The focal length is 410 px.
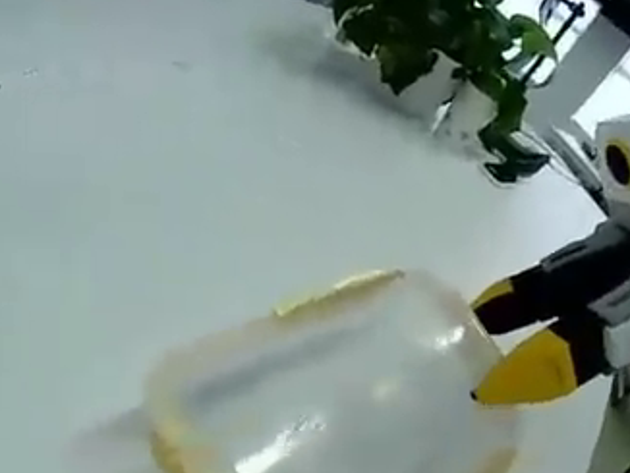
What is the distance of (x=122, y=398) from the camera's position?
0.17m

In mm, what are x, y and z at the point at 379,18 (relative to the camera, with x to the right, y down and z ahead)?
(105, -361, 596)

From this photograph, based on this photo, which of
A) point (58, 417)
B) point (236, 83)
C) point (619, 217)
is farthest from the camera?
point (236, 83)

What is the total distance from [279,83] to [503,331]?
1.321 ft

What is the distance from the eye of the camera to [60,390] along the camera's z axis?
0.505 ft

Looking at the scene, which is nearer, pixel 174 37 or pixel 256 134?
pixel 256 134

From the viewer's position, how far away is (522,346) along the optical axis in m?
0.17

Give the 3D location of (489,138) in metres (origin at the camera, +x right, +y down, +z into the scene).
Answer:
(0.357, -0.217, 0.781)

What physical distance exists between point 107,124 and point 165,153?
2.39 inches

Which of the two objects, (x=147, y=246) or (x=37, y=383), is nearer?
(x=37, y=383)

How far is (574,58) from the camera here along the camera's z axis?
4.12 meters

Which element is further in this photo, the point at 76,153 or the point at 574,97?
the point at 574,97

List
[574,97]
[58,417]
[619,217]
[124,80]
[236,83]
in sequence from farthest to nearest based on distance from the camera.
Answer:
1. [574,97]
2. [236,83]
3. [124,80]
4. [619,217]
5. [58,417]

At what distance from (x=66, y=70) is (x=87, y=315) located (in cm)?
29.4

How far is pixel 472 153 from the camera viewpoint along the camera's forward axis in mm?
705

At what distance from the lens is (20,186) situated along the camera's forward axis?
221mm

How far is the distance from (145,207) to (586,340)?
26.6cm

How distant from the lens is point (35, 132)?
0.855 feet

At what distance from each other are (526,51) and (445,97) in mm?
170

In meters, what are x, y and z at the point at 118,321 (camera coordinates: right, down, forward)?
(-0.103, 0.041, 0.194)

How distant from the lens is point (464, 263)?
414mm

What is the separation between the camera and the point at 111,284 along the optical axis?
0.676ft

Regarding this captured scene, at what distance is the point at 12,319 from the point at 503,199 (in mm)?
658
